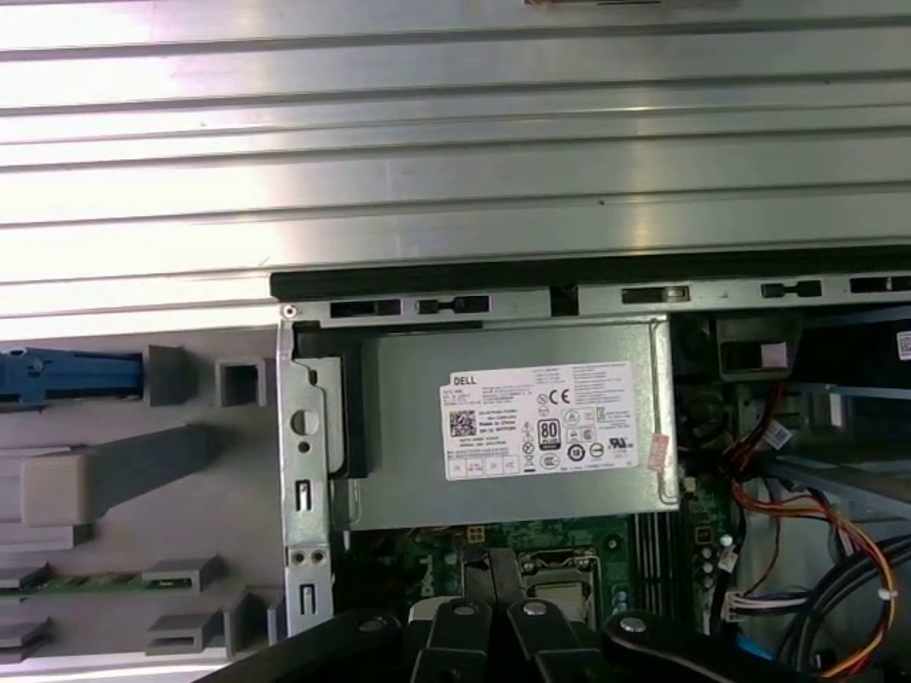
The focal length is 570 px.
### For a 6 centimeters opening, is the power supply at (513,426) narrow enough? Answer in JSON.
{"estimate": false}

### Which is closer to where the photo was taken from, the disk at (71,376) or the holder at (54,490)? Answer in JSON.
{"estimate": "holder"}

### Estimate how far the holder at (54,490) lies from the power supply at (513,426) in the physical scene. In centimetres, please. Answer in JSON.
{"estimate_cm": 19.1}

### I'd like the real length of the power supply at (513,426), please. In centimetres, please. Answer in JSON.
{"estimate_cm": 12.1}

